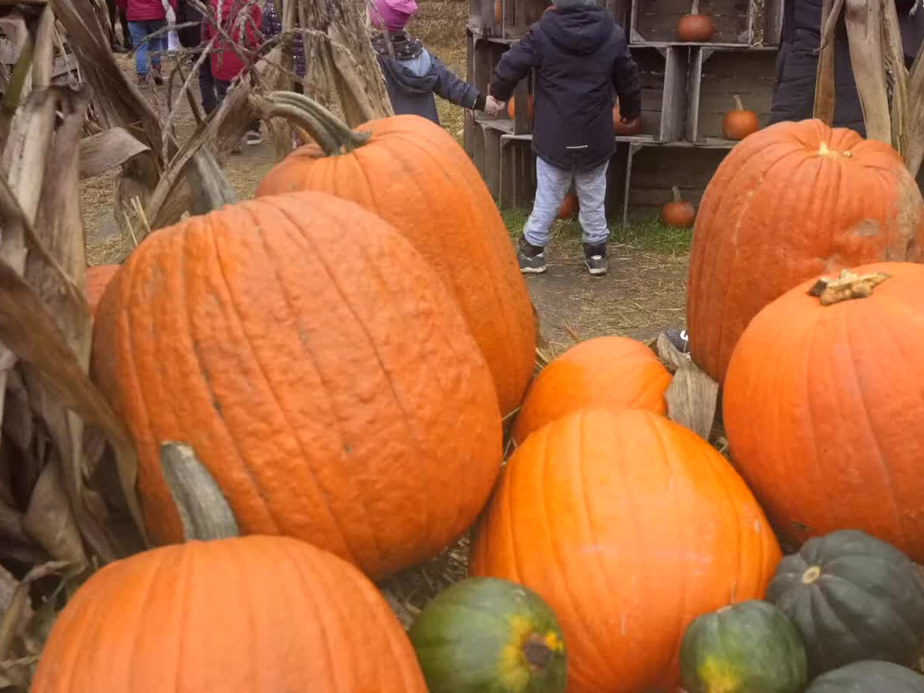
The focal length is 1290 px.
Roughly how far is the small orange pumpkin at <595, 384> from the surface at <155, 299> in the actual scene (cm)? It's about 55.4 centimetres.
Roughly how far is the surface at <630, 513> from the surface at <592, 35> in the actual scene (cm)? It's about 251.9 centimetres.
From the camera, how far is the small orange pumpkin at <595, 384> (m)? I'd estimate 1.601 metres.
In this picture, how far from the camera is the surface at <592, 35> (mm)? I'd say 3672 millimetres.
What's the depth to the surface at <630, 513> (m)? It's roughly 1.334 metres from the lens.
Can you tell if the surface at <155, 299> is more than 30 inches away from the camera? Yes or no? yes
